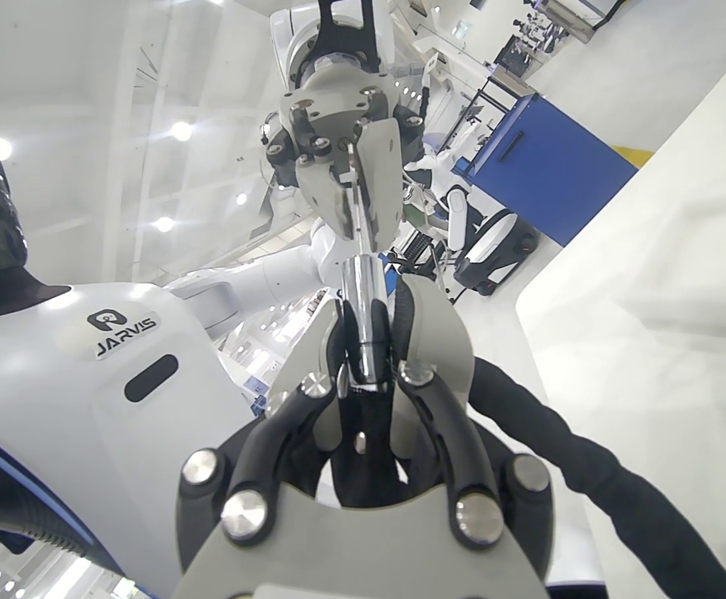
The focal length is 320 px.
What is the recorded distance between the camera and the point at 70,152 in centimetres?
259.0

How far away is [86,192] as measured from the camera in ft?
9.53

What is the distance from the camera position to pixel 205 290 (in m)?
0.54

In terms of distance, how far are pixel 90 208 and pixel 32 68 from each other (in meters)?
1.31

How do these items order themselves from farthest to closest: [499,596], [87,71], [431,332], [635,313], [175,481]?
[87,71], [635,313], [175,481], [431,332], [499,596]

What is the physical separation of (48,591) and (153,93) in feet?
18.24

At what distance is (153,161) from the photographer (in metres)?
3.34

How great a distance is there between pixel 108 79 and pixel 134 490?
142.40 inches

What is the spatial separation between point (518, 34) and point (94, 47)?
609.6 cm

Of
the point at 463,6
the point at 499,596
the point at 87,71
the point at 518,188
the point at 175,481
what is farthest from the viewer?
the point at 463,6

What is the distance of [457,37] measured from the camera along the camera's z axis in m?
5.61

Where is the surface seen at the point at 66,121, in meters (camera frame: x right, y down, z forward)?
(-2.459, -1.484, 2.421)

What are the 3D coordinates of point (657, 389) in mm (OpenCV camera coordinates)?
(303, 92, 318)

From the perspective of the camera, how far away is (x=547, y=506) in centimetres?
6.4

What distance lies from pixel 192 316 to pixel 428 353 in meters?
0.42

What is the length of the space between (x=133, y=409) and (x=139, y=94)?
3.73m

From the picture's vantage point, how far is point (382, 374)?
105mm

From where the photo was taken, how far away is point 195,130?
3562 millimetres

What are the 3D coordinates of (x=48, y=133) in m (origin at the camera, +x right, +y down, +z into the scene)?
(-2.552, -1.355, 2.347)

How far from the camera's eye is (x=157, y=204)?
12.102 feet

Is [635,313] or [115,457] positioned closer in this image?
[115,457]

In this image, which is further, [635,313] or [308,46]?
[635,313]

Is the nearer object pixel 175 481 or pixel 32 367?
pixel 32 367
